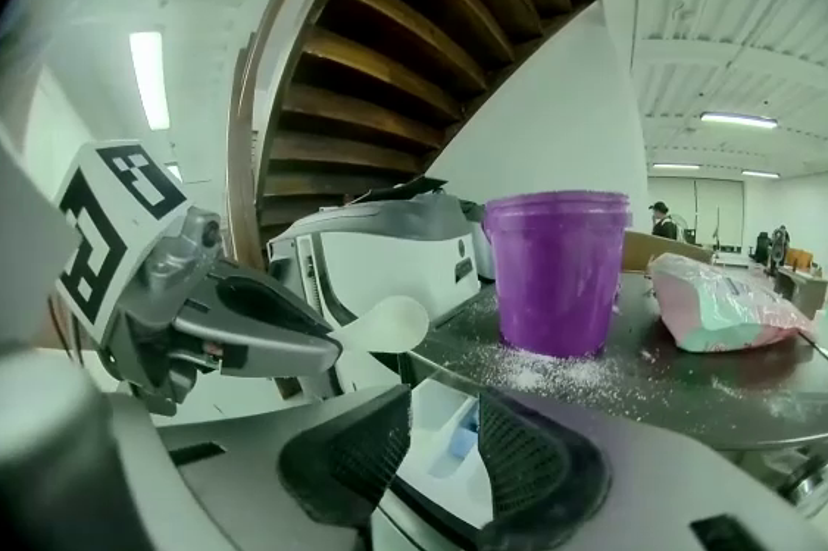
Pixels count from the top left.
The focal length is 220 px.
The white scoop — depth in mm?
Estimated at 167 mm.
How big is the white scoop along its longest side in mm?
It's 59 mm long.
